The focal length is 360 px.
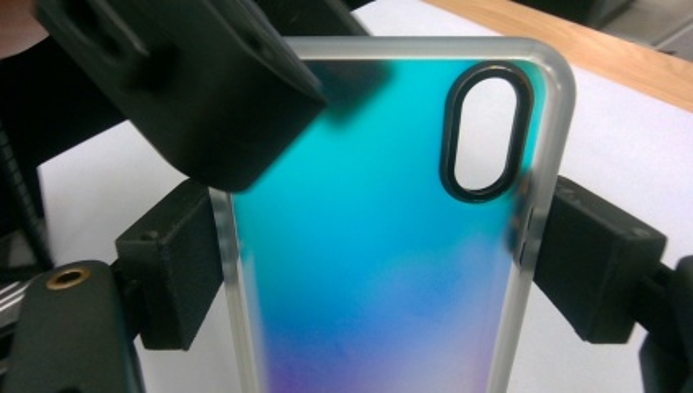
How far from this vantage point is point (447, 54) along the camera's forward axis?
6.8 cm

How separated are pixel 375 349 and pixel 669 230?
9.91 inches

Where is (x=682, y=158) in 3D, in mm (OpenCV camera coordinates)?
(253, -29, 265)

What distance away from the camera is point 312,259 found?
83 millimetres

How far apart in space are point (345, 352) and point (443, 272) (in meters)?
0.03

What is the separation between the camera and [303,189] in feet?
0.25

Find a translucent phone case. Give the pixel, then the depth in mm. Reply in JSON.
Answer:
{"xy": [368, 313], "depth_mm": 86}

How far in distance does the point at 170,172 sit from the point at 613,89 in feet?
1.39

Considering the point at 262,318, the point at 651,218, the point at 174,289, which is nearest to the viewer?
the point at 174,289

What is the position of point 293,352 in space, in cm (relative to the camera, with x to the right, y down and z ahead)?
(-1.4, 4.1, 9.2)

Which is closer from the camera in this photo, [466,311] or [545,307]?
[466,311]

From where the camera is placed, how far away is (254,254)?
8.4 centimetres

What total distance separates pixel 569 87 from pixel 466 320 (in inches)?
2.21

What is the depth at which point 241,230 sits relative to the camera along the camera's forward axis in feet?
0.27

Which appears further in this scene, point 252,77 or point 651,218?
point 651,218

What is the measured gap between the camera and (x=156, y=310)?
68 mm

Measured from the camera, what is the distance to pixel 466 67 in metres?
0.07

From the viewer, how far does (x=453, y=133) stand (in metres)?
0.07
